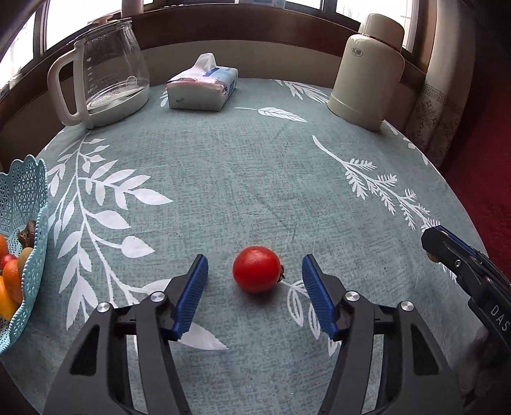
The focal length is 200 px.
**Question:** What are the camera-frame x, y, z coordinates of the slim bottle, in inches? The axes are x forward, y right, z down.
**Answer:** (9.0, 8.1, -9.7)

